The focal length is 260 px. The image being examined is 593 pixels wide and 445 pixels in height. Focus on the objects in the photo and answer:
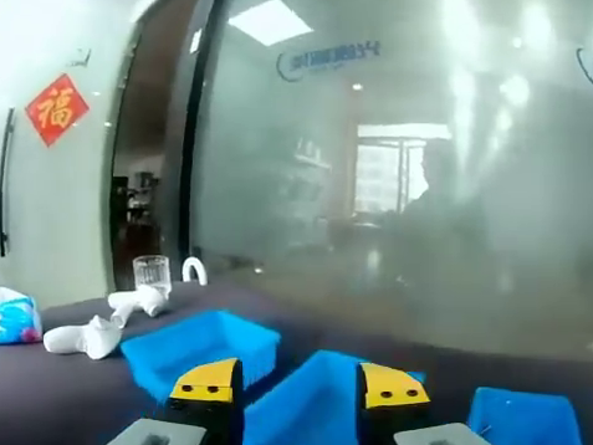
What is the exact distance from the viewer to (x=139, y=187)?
109.4 cm

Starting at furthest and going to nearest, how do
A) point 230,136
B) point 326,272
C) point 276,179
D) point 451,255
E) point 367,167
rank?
point 230,136 → point 276,179 → point 326,272 → point 367,167 → point 451,255

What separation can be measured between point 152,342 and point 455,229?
455 millimetres

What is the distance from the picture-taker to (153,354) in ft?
0.82

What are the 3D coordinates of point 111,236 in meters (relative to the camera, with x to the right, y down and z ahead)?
(-1.079, 0.063, 1.259)

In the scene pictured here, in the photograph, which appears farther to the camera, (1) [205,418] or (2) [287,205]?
(2) [287,205]

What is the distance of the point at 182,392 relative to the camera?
70mm

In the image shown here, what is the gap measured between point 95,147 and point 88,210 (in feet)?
1.18

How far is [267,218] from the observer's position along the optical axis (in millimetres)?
564

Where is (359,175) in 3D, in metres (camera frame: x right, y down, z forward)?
(0.110, -0.082, 0.446)

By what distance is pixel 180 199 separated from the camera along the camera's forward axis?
67.4cm

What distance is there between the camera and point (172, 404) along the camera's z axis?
6.3cm

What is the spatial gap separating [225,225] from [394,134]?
442 millimetres

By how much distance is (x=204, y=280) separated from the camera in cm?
62.1

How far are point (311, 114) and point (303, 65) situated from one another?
0.12m

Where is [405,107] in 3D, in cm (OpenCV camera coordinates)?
(18.3, -19.8, 39.0)

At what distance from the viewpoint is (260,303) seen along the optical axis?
20.63 inches

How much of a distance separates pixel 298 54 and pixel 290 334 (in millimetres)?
562

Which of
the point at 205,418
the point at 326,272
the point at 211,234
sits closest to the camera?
the point at 205,418

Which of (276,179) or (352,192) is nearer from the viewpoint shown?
(352,192)

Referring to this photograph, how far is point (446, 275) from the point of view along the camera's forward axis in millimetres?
371

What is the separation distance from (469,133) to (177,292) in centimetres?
65.4

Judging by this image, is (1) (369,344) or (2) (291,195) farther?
(2) (291,195)
